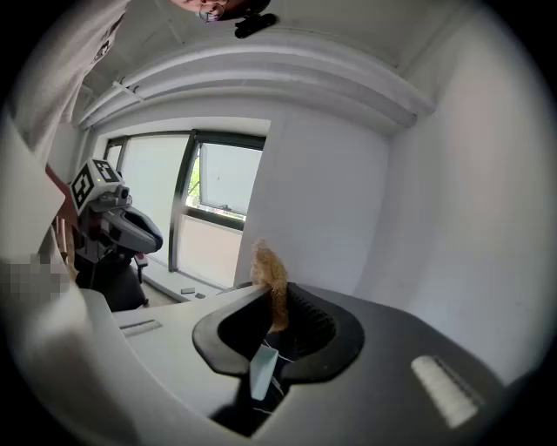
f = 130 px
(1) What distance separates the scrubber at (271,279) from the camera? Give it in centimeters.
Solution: The camera is 11.0 centimeters from the scrubber at (271,279).
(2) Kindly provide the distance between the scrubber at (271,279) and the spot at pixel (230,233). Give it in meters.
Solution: 1.330 meters
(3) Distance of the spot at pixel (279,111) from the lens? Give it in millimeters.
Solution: 931 millimeters from the camera.
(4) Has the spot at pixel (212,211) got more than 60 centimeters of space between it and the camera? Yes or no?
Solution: Yes
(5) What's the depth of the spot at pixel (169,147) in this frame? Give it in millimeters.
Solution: Roughly 1276 millimeters from the viewpoint.
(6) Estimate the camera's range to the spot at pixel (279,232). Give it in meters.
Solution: I'd say 1.003 meters.
